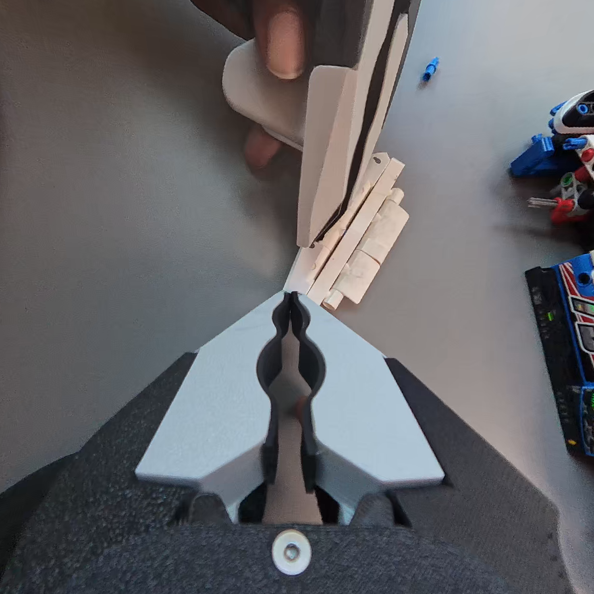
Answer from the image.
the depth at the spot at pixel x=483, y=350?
17.0 centimeters
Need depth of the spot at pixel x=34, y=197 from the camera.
15.9 centimeters
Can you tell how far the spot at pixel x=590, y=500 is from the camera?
15.6 centimeters
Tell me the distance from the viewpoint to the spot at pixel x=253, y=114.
13.8 centimeters
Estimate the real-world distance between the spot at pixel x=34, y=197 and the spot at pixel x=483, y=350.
23.7 centimeters
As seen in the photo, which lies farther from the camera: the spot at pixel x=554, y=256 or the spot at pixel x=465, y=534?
the spot at pixel x=554, y=256
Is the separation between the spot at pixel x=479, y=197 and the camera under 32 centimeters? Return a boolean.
true
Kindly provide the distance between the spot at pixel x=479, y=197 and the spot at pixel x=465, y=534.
18.6 centimeters
